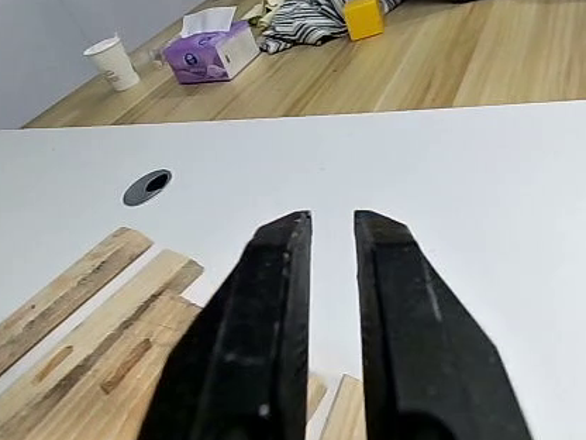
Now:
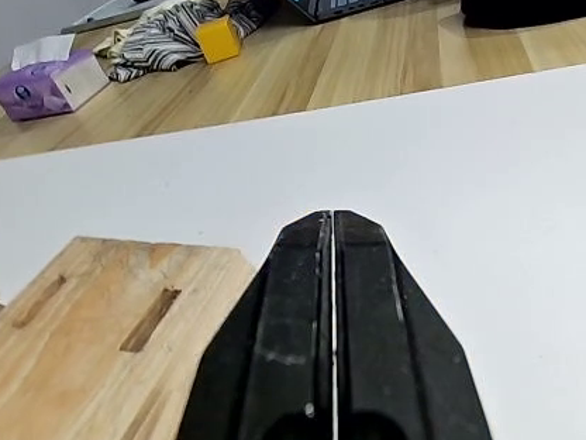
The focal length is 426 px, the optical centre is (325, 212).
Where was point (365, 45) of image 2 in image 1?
[522, 32]
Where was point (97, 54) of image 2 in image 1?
[249, 23]
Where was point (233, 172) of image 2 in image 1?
[380, 162]
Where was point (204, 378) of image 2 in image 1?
on the gripper
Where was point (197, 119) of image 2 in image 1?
[343, 100]
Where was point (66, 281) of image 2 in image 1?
hidden
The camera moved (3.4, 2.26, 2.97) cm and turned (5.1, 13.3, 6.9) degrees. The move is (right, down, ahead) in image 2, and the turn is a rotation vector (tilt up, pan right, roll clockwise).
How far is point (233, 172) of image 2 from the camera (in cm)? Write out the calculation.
Match in image 1: (380, 162)
Lens distortion: small
Corrected for the turn = (380, 162) rotated by (-5.1, -13.3, -6.9) degrees = (277, 200)
Disparity in x = 277 − 233 = 44 px
Pixels from centre = 277 − 325 = -48 px
Depth = (focal length × move right − pixels from centre × move ahead) / disparity = (426 × 3.4 − (-48) × 2.97) / 44 = (1448.4 − (-142.56)) / 44 = 1590.96 / 44 = 36.2 cm
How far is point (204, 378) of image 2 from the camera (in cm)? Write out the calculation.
Match in image 1: it moves with the camera, so can't triangulate
Depth by eye ≈ 6.0 cm
